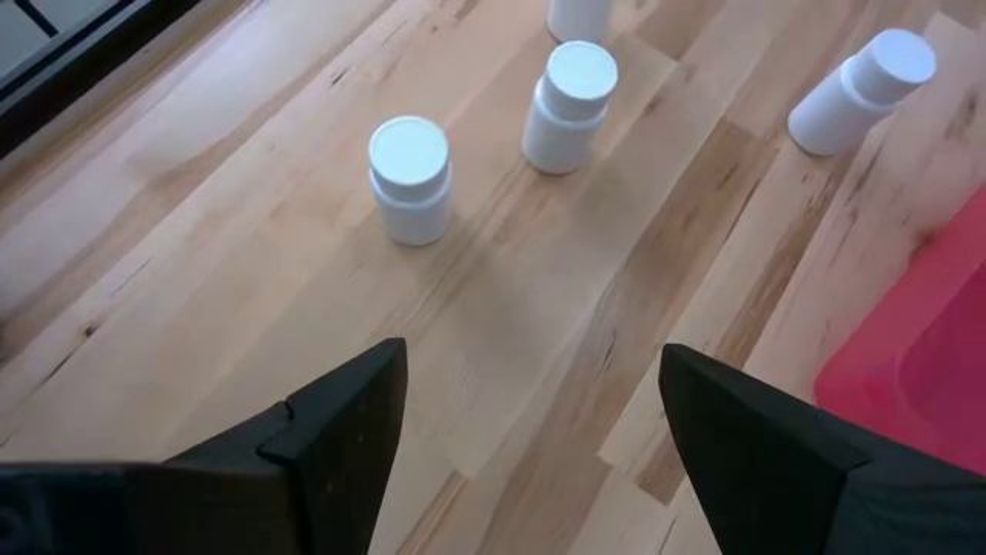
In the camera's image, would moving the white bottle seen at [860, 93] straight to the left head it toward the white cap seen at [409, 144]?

yes

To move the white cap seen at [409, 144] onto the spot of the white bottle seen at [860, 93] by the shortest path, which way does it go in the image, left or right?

right

